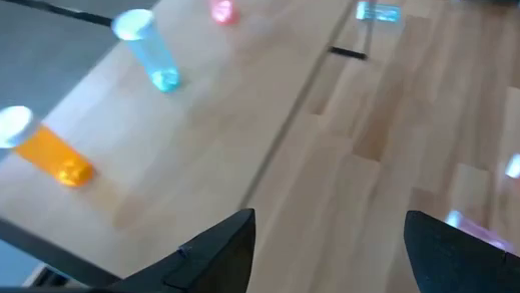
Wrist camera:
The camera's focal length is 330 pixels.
Viewing this image upside down (turned, not mirrored), which side of the white cap located at (131,25) is the orange bottle located at (14,129) on, left or right?
A) right B) left
A) right
If the screen darkens row by row starting at the bottom, which of the orange bottle located at (14,129) or the white cap located at (131,25) goes dark first?
A) the orange bottle B) the white cap
A) the orange bottle
If the white cap located at (131,25) swapped spots with whatever lies at the centre of the frame, would the white cap located at (131,25) head left or right?
A) left B) right
B) right
Compared with panning left, does panning the camera right carry more or less chance of the orange bottle located at (14,129) blocking the middle of the view?
A) more B) less
B) less
